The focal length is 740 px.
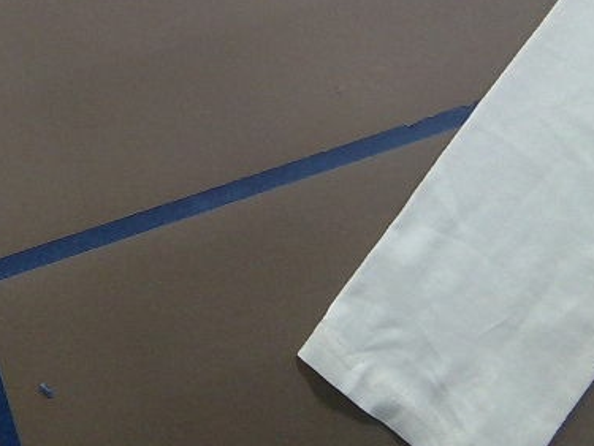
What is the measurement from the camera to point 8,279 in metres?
0.339

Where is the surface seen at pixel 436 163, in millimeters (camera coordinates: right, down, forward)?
(69, -30, 376)

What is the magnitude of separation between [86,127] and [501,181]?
20.8cm

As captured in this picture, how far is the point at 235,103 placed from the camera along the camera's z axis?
36.4 cm

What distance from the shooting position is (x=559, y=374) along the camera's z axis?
0.372 metres

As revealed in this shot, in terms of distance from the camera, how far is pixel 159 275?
350mm

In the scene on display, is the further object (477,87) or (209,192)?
(477,87)

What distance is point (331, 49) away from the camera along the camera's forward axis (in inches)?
14.76

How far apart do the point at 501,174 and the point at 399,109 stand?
2.36 inches

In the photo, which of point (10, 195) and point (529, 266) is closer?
point (10, 195)

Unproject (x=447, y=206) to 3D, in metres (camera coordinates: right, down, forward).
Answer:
(0.074, -0.009, 0.374)

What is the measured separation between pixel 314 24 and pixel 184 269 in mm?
141

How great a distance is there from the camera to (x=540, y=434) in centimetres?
36.8

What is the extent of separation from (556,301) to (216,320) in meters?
0.166

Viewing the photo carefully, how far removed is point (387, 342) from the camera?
1.184 feet

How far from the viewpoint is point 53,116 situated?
350 millimetres

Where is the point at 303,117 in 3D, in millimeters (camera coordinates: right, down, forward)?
(3, -53, 369)

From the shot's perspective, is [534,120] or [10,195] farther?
[534,120]

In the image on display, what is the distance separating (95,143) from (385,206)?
14.6 centimetres

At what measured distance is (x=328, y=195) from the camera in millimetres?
367

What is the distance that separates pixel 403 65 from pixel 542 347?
6.07 inches
